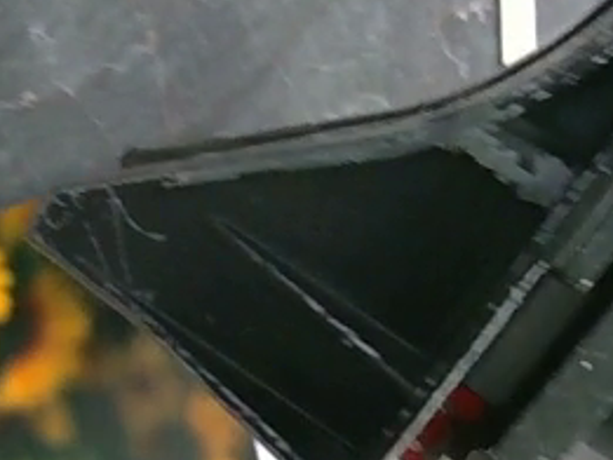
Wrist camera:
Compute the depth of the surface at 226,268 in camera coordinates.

18.6 cm

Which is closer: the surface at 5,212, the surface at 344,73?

The surface at 5,212

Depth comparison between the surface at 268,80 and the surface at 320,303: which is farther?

The surface at 268,80

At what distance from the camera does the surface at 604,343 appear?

16.5 cm

